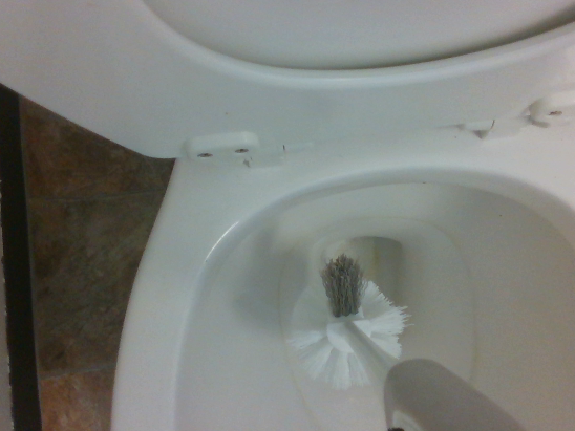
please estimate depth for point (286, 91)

29.1 cm

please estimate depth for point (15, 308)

72.1 cm

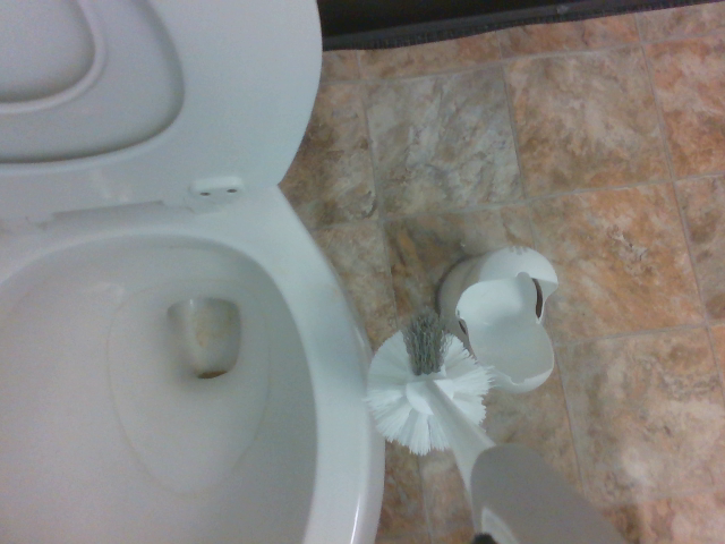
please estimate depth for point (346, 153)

95.8 cm

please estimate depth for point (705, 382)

88.8 cm

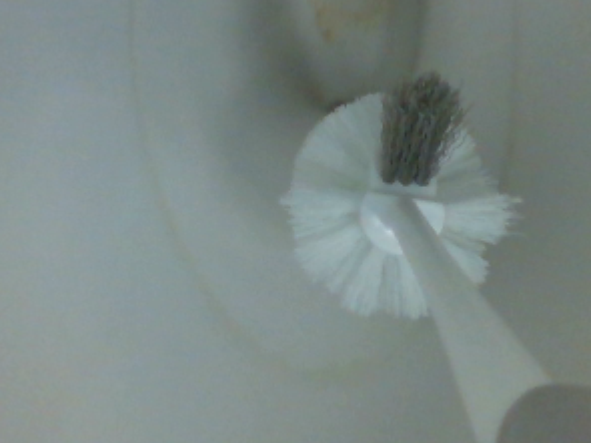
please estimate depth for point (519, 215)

47.4 cm

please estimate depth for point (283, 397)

48.2 cm

